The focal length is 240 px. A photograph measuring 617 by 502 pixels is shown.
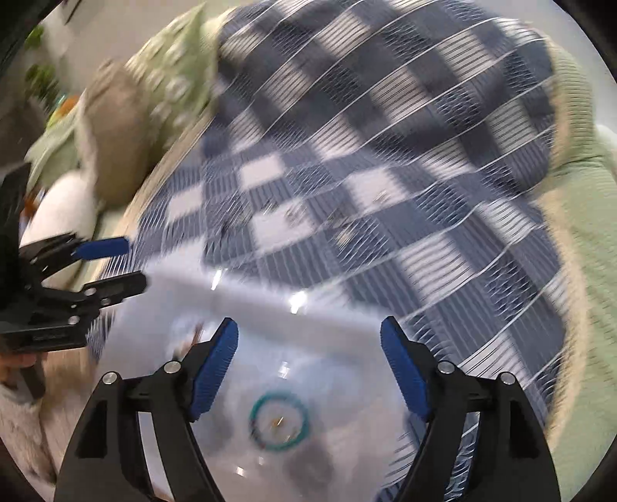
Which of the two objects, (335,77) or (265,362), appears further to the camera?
(335,77)

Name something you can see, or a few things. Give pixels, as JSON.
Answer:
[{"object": "teal bracelet", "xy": [280, 421]}]

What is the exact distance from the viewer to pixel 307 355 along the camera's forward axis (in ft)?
0.715

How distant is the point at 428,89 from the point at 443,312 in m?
0.337

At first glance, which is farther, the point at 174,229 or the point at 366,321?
the point at 174,229

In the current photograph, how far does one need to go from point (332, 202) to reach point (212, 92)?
37.4cm

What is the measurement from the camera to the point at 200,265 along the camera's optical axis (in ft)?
0.979

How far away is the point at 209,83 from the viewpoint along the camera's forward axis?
37.6 centimetres

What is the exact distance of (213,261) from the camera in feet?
0.983

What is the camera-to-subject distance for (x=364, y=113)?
0.351 meters

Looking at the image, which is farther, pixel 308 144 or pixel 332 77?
pixel 308 144

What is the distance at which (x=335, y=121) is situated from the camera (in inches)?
14.98

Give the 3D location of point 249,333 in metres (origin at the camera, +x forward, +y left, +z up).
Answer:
(0.237, 0.061, -0.081)

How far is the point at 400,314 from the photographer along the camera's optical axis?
0.226m

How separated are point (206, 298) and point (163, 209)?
0.270 meters

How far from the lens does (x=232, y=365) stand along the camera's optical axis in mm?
221

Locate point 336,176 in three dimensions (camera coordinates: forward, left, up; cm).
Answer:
(35.9, -4.8, 12.8)

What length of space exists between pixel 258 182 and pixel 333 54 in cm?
26.8
